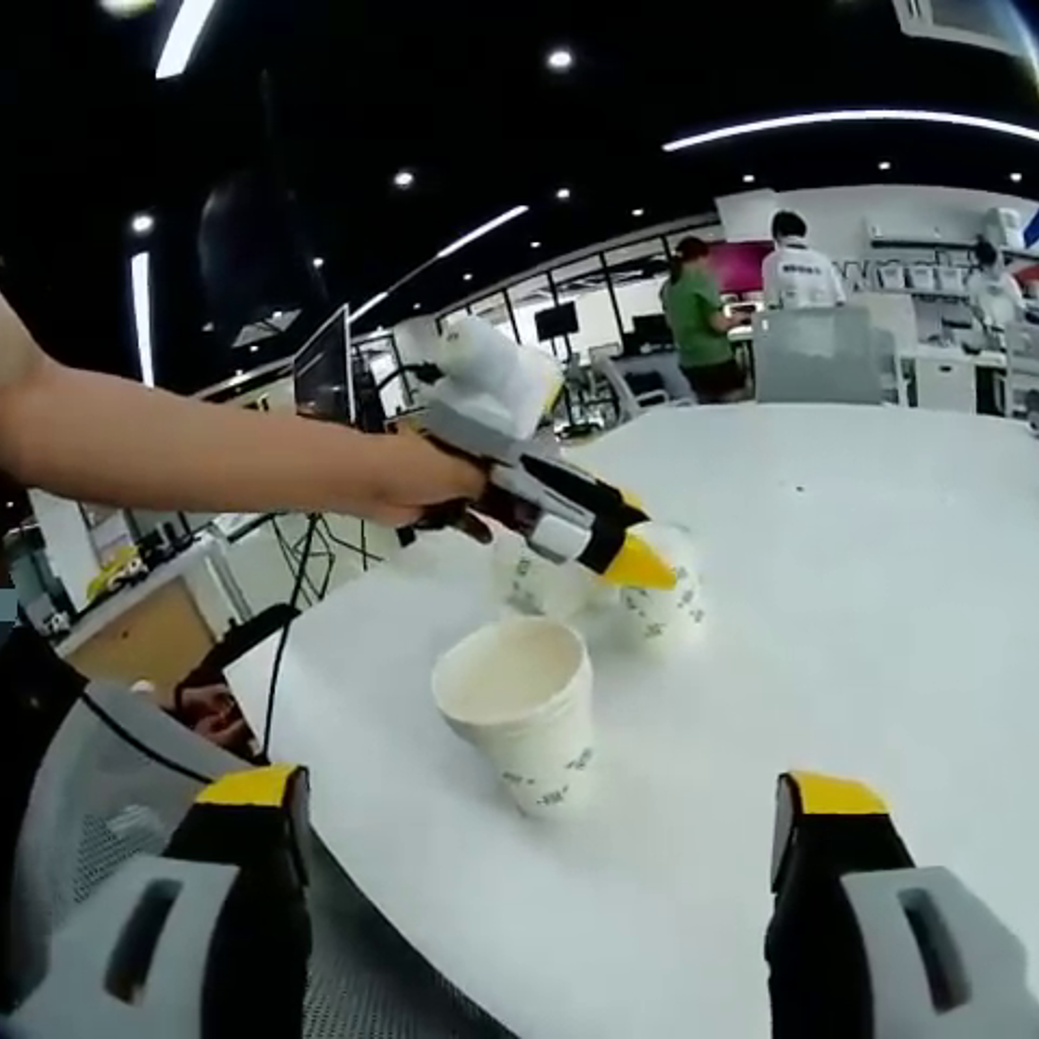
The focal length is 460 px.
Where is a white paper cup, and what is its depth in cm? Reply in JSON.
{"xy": [509, 687], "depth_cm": 21.6}
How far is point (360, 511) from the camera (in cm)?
26.3
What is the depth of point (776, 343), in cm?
129.0
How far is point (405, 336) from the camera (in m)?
5.07
